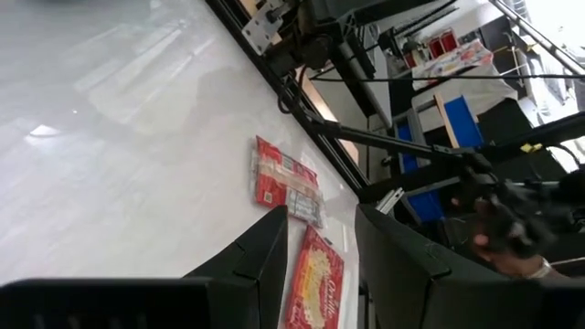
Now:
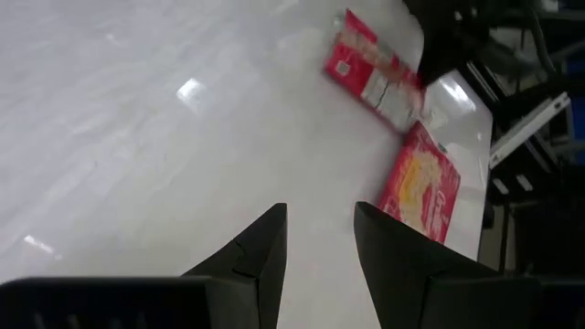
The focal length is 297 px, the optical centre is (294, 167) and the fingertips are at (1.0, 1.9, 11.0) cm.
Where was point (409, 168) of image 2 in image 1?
[306, 268]
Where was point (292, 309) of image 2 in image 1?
out of view
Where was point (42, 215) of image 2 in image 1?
out of view
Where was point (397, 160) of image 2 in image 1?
[299, 263]
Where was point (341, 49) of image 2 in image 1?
[263, 180]
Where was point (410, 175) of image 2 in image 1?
[308, 274]
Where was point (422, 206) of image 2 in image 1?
[319, 298]
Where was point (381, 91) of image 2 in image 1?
[294, 202]
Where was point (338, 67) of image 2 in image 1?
[265, 197]
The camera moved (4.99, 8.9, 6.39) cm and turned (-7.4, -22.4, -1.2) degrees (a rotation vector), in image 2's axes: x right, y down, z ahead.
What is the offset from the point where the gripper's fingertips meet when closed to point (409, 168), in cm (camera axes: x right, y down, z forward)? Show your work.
In image 1: (306, 268)
Lens distortion: small
Corrected for the turn = (306, 268) rotated by (7.4, 22.4, 1.2) degrees = (426, 235)
Parallax in y = 235 - 168 = 67 px
Pixels from centre = 235 - 167 = 68 px
Depth = (focal length * move down - pixels from centre * move ahead) / parallax = (297 * 8.9 - 68 * 6.39) / 67 = (2643.3 - 434.52) / 67 = 2208.78 / 67 = 33.0 cm
Right of the camera = (x - centre x) * depth / focal length = (409 - 294) * 33.0 / 297 = 12.8 cm
Down from the camera = (y - centre y) * depth / focal length = (168 - 167) * 33.0 / 297 = 0.1 cm
From the fingertips = (right, down, depth) - fingertips = (12.8, 0.1, 33.0) - (1.0, 1.9, 11.0) = (11.8, -1.8, 22.0) cm
Would closing now pinch that exact spot? no
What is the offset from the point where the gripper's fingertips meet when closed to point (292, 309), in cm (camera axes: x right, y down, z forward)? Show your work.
In image 1: out of view, so can't triangulate
Depth ≈ 22.5 cm
Right of the camera = (x - centre x) * depth / focal length = (292 - 294) * 22.5 / 297 = -0.2 cm
Down from the camera = (y - centre y) * depth / focal length = (309 - 167) * 22.5 / 297 = 10.8 cm
From the fingertips = (right, down, depth) - fingertips = (-0.2, 10.8, 22.5) - (1.0, 1.9, 11.0) = (-1.2, 8.9, 11.5) cm
Would closing now pinch that exact spot? no
